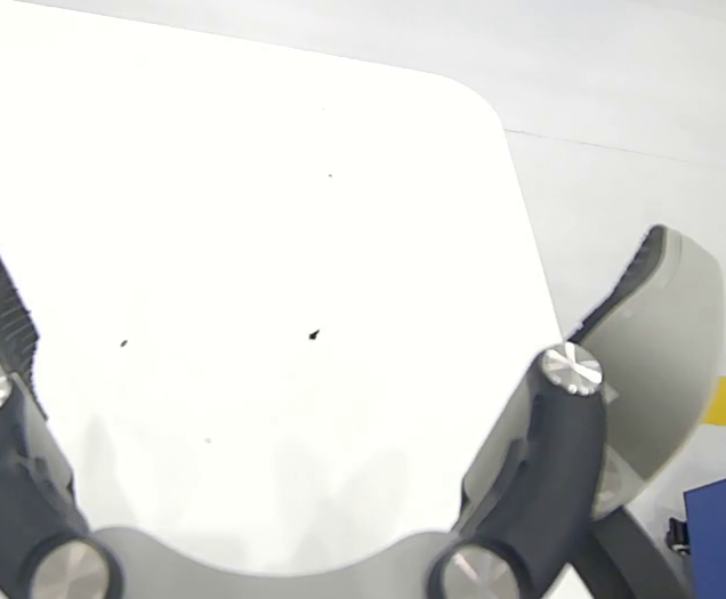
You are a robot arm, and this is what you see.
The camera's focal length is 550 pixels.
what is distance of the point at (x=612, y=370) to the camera It's 9.5 centimetres away.
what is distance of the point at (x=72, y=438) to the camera It's 23.0 centimetres away.
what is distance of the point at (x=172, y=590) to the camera It's 6.1 centimetres away.
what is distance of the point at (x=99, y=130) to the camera It's 31.4 centimetres away.
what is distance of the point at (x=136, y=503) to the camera It's 22.5 centimetres away.
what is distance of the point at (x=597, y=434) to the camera It's 8.6 centimetres away.
